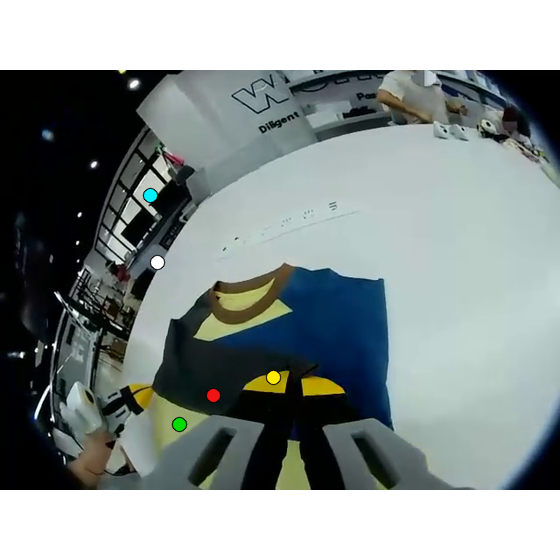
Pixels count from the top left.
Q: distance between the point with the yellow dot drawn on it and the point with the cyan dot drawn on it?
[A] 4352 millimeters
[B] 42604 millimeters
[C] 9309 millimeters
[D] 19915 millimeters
A
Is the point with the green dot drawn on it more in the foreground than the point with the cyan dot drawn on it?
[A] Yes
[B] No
A
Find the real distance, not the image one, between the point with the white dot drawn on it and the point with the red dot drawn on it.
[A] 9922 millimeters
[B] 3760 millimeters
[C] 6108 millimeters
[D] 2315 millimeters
D
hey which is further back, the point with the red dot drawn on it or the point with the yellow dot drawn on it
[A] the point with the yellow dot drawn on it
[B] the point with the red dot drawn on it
B
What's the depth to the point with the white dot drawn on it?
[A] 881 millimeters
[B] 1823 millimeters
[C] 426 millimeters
B
